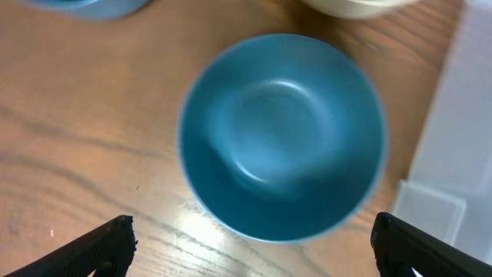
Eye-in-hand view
The dark blue bowl at (284, 138) measures 7 in across.
The straight-line distance between the dark blue bowl at (284, 138) and the container at (461, 115) is 7 in.
